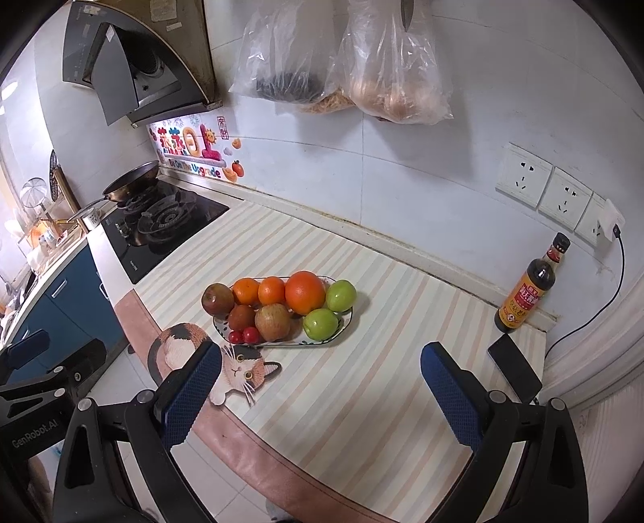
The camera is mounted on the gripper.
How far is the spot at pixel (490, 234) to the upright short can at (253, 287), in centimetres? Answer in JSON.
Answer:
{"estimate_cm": null}
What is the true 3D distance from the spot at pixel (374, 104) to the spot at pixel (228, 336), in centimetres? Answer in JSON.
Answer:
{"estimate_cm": 45.6}
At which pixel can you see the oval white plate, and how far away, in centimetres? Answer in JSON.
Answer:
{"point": [322, 343], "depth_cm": 41.5}
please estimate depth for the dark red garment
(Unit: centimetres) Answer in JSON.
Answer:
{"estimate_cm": null}
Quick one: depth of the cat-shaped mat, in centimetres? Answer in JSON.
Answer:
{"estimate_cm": 42.0}
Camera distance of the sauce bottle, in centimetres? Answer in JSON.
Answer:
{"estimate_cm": 32.0}
